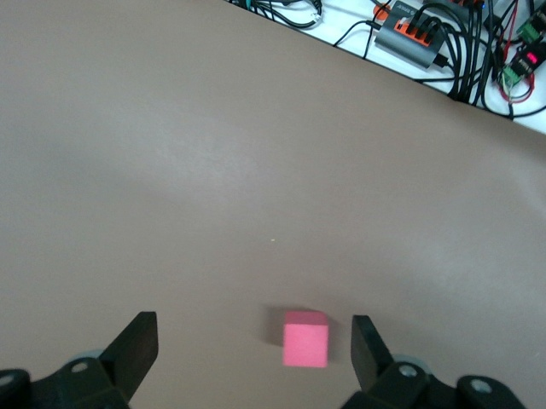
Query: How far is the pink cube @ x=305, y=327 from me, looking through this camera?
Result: roughly 45.9cm
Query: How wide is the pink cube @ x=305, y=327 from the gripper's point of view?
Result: roughly 5.9cm
